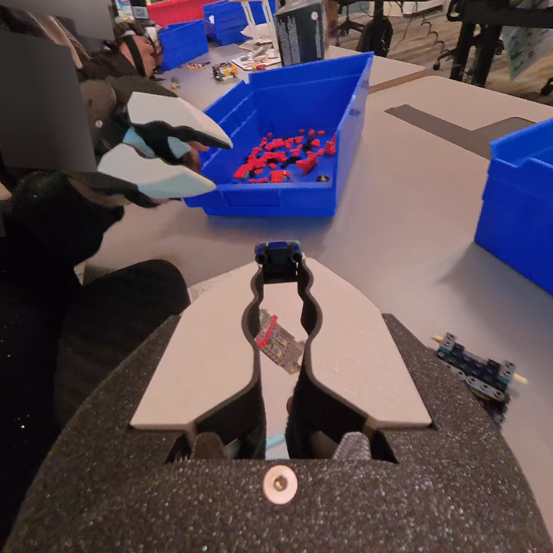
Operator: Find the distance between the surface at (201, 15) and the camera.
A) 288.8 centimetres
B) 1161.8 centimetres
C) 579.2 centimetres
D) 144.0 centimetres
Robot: D
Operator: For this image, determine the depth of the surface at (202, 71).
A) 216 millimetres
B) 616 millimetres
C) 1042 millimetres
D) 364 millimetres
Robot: C
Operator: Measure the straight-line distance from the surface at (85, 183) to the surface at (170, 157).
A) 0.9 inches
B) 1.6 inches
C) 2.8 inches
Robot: C
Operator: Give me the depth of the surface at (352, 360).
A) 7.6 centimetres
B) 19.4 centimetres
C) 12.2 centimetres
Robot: A
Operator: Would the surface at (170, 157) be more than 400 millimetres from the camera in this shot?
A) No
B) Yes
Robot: A
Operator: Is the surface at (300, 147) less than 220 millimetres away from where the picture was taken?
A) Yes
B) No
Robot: B
